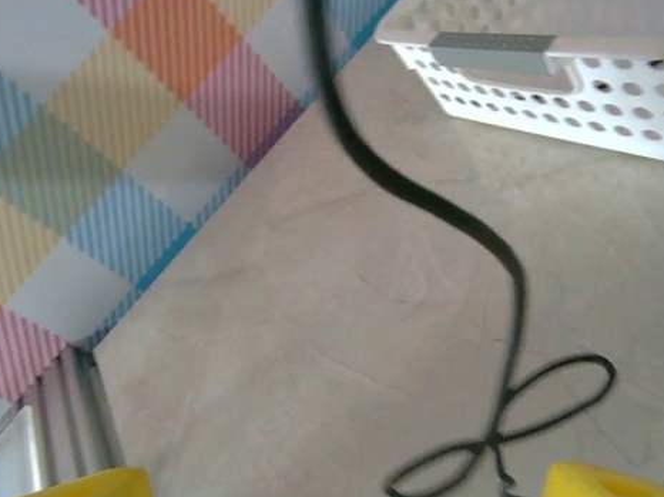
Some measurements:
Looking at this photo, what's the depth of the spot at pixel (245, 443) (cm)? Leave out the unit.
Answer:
33.5
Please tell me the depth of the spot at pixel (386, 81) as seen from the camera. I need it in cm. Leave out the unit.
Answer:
48.7
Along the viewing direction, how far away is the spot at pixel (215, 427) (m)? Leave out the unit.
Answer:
0.360
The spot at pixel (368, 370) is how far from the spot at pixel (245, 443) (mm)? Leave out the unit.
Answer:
92
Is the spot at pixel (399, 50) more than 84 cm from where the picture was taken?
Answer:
No
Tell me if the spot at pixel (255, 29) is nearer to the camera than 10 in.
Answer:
No
